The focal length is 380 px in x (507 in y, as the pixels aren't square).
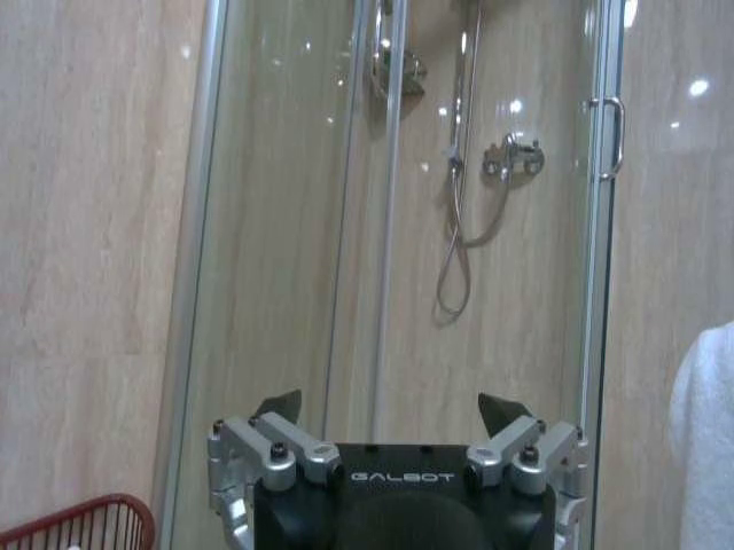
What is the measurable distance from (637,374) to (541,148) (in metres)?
0.606

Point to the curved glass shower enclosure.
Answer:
[275,228]

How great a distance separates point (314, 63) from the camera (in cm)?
72.3

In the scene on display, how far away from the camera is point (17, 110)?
21.26 inches

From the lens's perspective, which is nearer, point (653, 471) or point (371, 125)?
point (371, 125)

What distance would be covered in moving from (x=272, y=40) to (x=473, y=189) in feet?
2.654

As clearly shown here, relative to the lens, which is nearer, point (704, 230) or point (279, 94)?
point (279, 94)

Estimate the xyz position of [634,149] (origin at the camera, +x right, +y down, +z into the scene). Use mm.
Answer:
(816, -292, 1158)

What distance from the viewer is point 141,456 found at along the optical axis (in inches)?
27.93

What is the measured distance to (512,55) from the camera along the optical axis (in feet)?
4.411

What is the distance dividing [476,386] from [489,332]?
14.2 centimetres

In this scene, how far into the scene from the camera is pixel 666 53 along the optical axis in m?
1.154

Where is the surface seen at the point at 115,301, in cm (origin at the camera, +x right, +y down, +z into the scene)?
(-46.1, 3.7, 66.2)

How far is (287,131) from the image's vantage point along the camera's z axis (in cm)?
73.2

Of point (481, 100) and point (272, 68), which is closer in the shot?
point (272, 68)

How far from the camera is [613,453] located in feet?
3.552

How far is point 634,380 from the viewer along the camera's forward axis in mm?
1086

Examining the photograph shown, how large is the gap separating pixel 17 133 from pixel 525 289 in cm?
124.7
